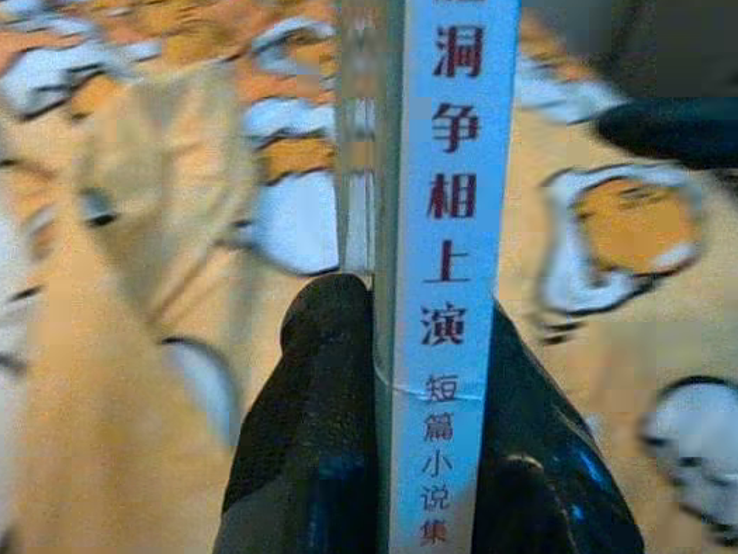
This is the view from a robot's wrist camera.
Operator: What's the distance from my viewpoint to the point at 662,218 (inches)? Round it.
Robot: Estimated at 21 inches.
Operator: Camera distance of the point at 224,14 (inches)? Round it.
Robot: That's 29 inches.
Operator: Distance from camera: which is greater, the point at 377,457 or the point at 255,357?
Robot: Looks like the point at 255,357.
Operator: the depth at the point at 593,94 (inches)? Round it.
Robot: It's roughly 29 inches from the lens.
